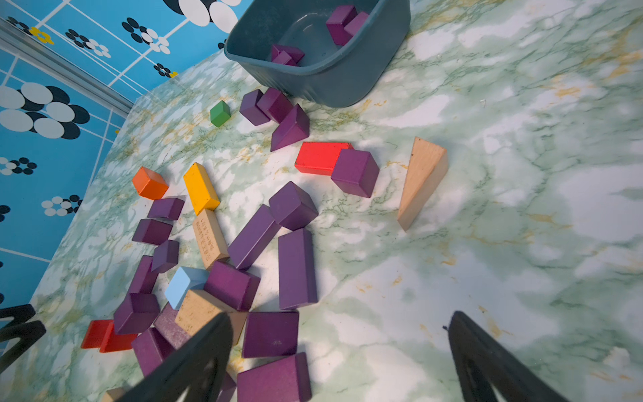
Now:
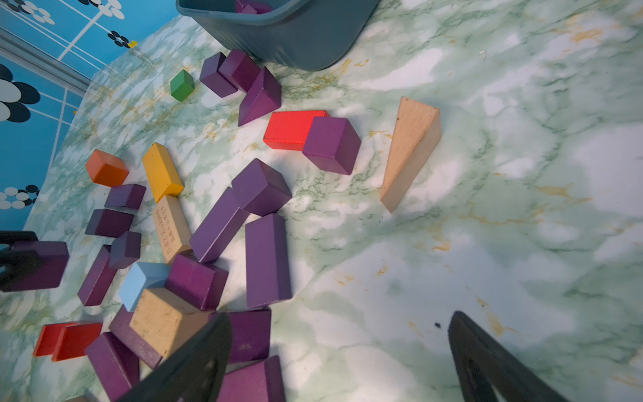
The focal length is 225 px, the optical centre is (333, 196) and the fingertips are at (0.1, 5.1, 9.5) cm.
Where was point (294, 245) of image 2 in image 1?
[320, 256]
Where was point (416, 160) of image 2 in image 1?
[427, 189]
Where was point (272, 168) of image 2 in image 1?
[301, 189]
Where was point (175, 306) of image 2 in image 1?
[217, 305]
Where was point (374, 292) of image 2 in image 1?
[390, 299]
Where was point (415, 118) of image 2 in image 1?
[426, 155]
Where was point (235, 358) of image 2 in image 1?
[268, 352]
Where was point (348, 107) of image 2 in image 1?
[368, 140]
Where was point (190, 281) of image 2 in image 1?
[227, 285]
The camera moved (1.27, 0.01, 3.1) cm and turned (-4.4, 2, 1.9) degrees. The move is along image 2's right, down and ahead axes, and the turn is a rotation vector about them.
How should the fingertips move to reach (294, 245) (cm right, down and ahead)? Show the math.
Match in image 1: (320, 256)
Lens distortion: small
Without the rotation = (320, 256) rotated by (4.4, -2, -1.9) degrees = (314, 238)
Shift in x = 314 - 294 = 20 px
Pixels from centre = 314 - 333 = -19 px
Depth = (focal length * move right - pixels from centre * move ahead) / shift = (225 * 1.27 - (-19) * 3.1) / 20 = (285.75 - (-58.9)) / 20 = 344.65 / 20 = 17.2 cm
Right of the camera ≈ -3.0 cm
Down from the camera ≈ 3.4 cm
Offset = (right, down, depth) - fingertips = (-3.0, 3.4, 17.2) - (0.1, 5.1, 9.5) = (-3.1, -1.7, 7.7) cm
Would the fingertips close on that exact spot? no
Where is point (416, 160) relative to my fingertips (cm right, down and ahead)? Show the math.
Match in image 1: (427, 189)
Lens distortion: small
Without the rotation = (427, 189) rotated by (4.4, -2, -1.9) degrees = (418, 169)
Shift in y = 169 - 160 = 9 px, too small to triangulate
Estimated depth ≈ 13.6 cm
Right of the camera ≈ 5.0 cm
Down from the camera ≈ -2.0 cm
Offset = (right, down, depth) - fingertips = (5.0, -2.0, 13.6) - (0.1, 5.1, 9.5) = (4.9, -7.1, 4.1) cm
Would the fingertips close on that exact spot? no
